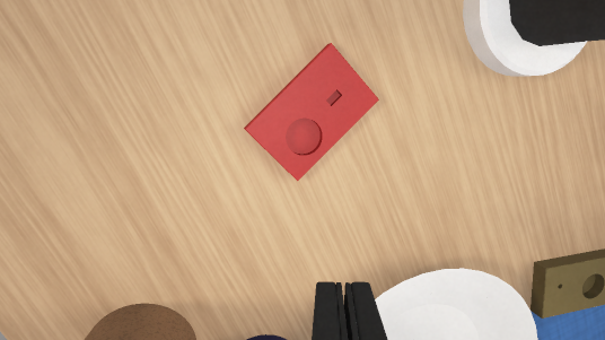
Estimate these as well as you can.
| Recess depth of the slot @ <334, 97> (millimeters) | 4 |
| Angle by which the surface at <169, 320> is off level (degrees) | 84 |
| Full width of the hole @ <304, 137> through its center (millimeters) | 23 |
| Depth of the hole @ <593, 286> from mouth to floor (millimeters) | 8 |
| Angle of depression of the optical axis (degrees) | 73 |
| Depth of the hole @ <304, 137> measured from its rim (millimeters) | 6 |
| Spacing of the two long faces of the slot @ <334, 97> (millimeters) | 5 |
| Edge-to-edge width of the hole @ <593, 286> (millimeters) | 22 |
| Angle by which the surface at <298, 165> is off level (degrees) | 0 |
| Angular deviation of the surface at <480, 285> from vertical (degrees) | 60 |
